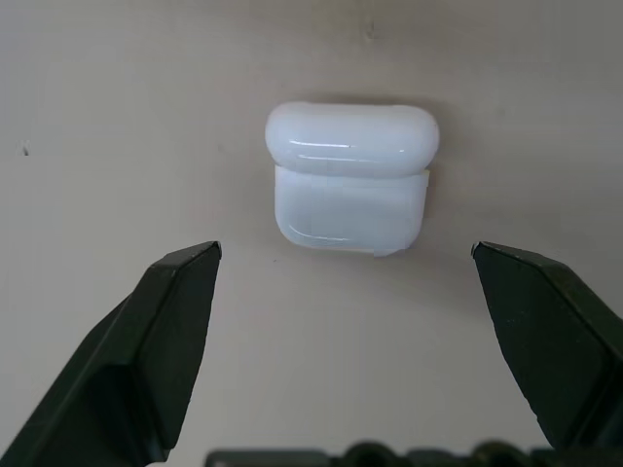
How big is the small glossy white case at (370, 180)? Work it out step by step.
Actual size ≈ 4.5 cm
Edges: (275, 177), (428, 182)
Apparent size = √((428 − 275)² + (182 − 177)²) = 153 px
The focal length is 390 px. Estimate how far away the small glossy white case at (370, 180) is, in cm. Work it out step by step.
Distance = focal length × actual size ÷ apparent size = 390 × 4.5 ÷ 153 = 11.5 cm
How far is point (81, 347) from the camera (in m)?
0.062
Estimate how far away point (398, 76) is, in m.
0.114
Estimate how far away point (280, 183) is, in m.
0.117
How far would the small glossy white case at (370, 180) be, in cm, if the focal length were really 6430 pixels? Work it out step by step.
Distance = focal length × actual size ÷ apparent size = 6430 × 4.5 ÷ 153 = 189.1 cm
